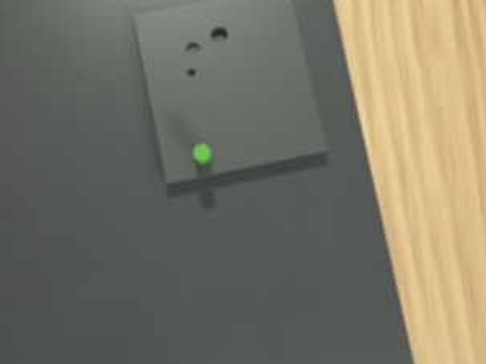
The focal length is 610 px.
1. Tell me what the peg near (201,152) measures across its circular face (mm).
9
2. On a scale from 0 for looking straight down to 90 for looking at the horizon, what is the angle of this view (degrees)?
6
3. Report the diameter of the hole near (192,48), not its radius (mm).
9
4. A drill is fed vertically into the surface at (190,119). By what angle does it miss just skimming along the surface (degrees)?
90
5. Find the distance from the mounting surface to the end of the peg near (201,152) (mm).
18
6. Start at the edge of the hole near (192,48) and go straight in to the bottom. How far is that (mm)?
3
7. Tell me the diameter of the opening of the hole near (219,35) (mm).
10
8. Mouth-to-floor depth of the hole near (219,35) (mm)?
5
